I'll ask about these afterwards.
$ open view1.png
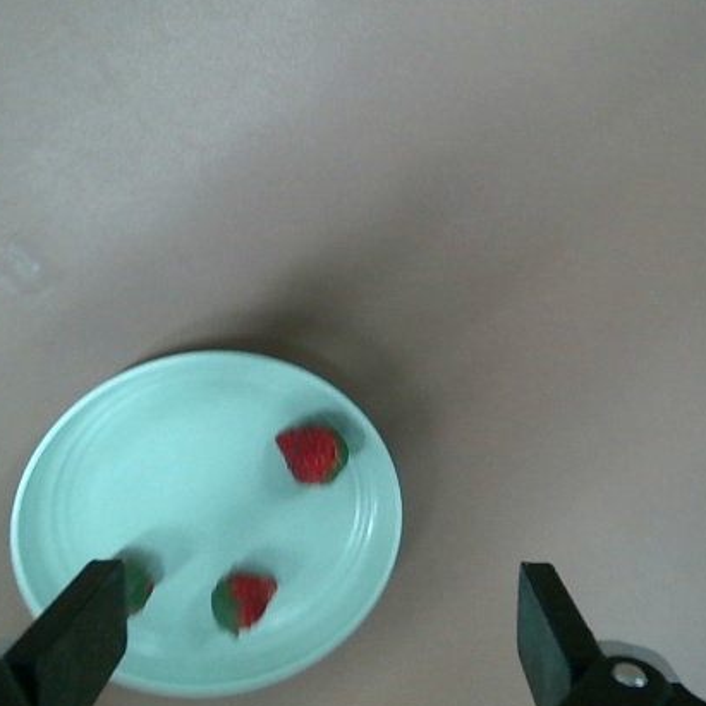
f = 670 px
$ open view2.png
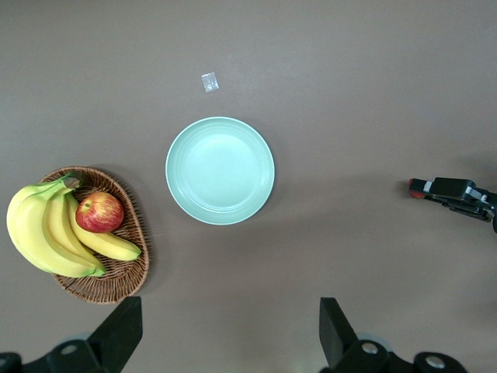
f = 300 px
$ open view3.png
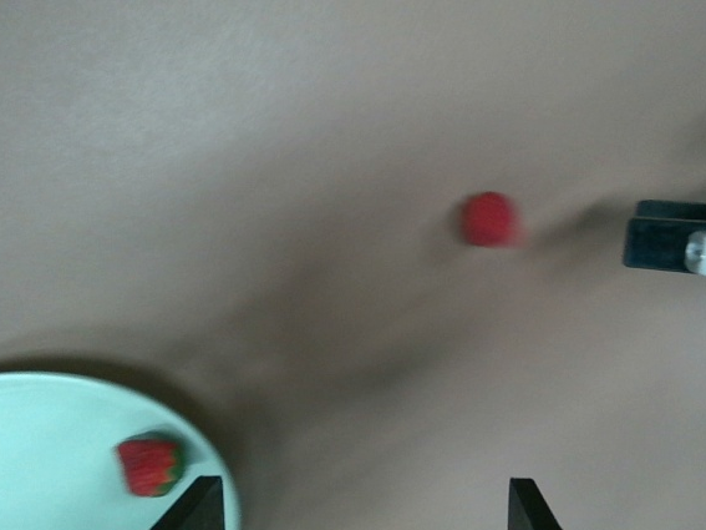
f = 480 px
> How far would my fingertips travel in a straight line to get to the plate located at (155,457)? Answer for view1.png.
21.2 cm.
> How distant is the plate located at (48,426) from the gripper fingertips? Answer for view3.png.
20.0 cm.
